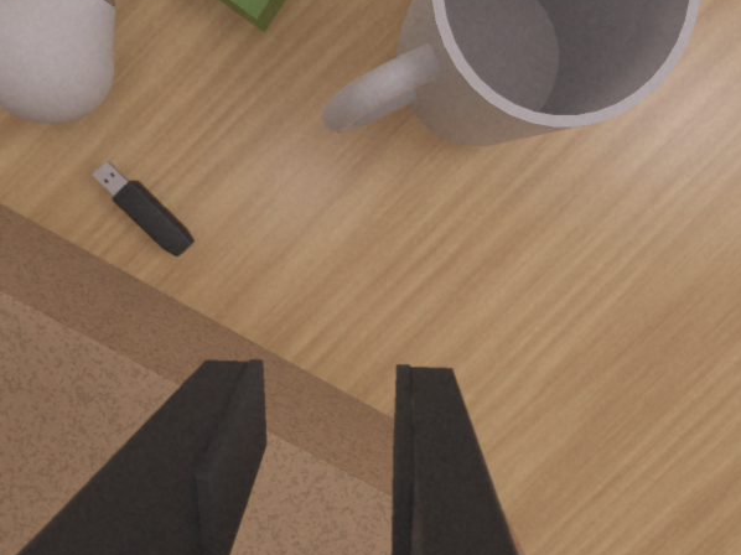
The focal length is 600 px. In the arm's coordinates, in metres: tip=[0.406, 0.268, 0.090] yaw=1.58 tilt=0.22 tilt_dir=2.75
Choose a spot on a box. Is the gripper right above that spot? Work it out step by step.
Box: at (125, 363)
Spot straight below the gripper: (337, 266)
Gap right in the picture: about -0.064 m
Gap up in the picture: about -0.020 m
Picture right, in the arm's axes = (cos(yaw), sin(yaw)) = (cos(1.58), sin(1.58)) = (-0.009, 1.000)
Picture up, in the arm's axes = (-sin(yaw), cos(yaw)) = (-1.000, -0.009)
Move = gap right * picture right + gap up * picture up = -0.064 * (-0.009, 1.000) + (-0.020) * (-1.000, -0.009) = (0.021, -0.064) m
Goal = tip + move = (0.406, 0.268) + (0.021, -0.064) = (0.427, 0.204) m
Distance to move = sqrt(0.021^2 + (-0.064)^2) = 0.067 m
Lined up (within 0.02 m)? 0.067 >= 0.02, so no
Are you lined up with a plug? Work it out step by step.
Plug: at (145, 209)
Spot straight below the gripper: (337, 266)
Gap right in the picture: about -0.078 m
Gap up in the picture: about 0.024 m
Picture right, in the arm's axes = (cos(yaw), sin(yaw)) = (cos(1.58), sin(1.58)) = (-0.009, 1.000)
Picture up, in the arm's axes = (-sin(yaw), cos(yaw)) = (-1.000, -0.009)
Move = gap right * picture right + gap up * picture up = -0.078 * (-0.009, 1.000) + 0.024 * (-1.000, -0.009) = (-0.023, -0.078) m
Goal = tip + move = (0.406, 0.268) + (-0.023, -0.078) = (0.383, 0.190) m
Distance to move = sqrt((-0.023)^2 + (-0.078)^2) = 0.081 m
Lined up (within 0.02 m)? 0.081 >= 0.02, so no
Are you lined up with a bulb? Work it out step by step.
Bulb: at (58, 42)
Spot straight below the gripper: (337, 266)
Gap right in the picture: about -0.095 m
Gap up in the picture: about 0.081 m
Picture right, in the arm's axes = (cos(yaw), sin(yaw)) = (cos(1.58), sin(1.58)) = (-0.009, 1.000)
Picture up, in the arm's axes = (-sin(yaw), cos(yaw)) = (-1.000, -0.009)
Move = gap right * picture right + gap up * picture up = -0.095 * (-0.009, 1.000) + 0.081 * (-1.000, -0.009) = (-0.080, -0.096) m
Goal = tip + move = (0.406, 0.268) + (-0.080, -0.096) = (0.326, 0.172) m
Distance to move = sqrt((-0.080)^2 + (-0.096)^2) = 0.125 m
Lined up (within 0.02 m)? 0.125 >= 0.02, so no
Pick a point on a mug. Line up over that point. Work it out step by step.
Mug: at (527, 50)
Spot straight below the gripper: (337, 266)
Gap right in the picture: about 0.079 m
Gap up in the picture: about 0.094 m
Picture right, in the arm's axes = (cos(yaw), sin(yaw)) = (cos(1.58), sin(1.58)) = (-0.009, 1.000)
Picture up, in the arm's axes = (-sin(yaw), cos(yaw)) = (-1.000, -0.009)
Move = gap right * picture right + gap up * picture up = 0.079 * (-0.009, 1.000) + 0.094 * (-1.000, -0.009) = (-0.095, 0.078) m
Goal = tip + move = (0.406, 0.268) + (-0.095, 0.078) = (0.311, 0.346) m
Distance to move = sqrt((-0.095)^2 + 0.078^2) = 0.123 m
Lined up already (within 0.02 m)? 0.123 >= 0.02, so no
